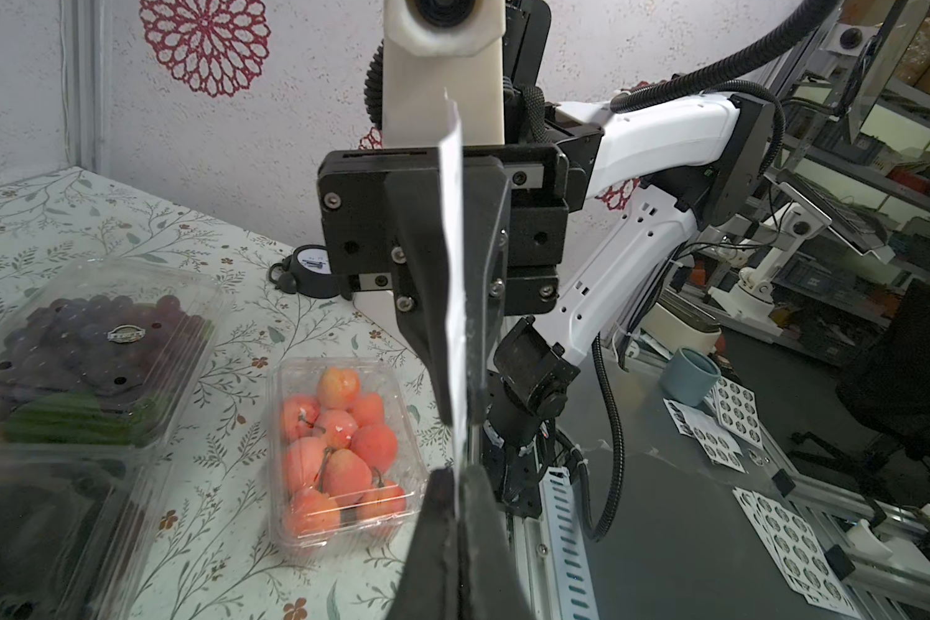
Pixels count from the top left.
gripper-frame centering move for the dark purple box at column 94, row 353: left by 30.0 centimetres and down by 13.3 centimetres
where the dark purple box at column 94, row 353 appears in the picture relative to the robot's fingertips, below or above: above
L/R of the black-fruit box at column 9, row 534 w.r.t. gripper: left
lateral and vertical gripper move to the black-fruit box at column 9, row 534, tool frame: left by 26.3 centimetres and down by 15.6 centimetres
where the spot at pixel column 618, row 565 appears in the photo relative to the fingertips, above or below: below
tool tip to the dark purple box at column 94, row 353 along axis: 20.2 centimetres
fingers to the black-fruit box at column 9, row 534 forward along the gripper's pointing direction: 8.1 centimetres
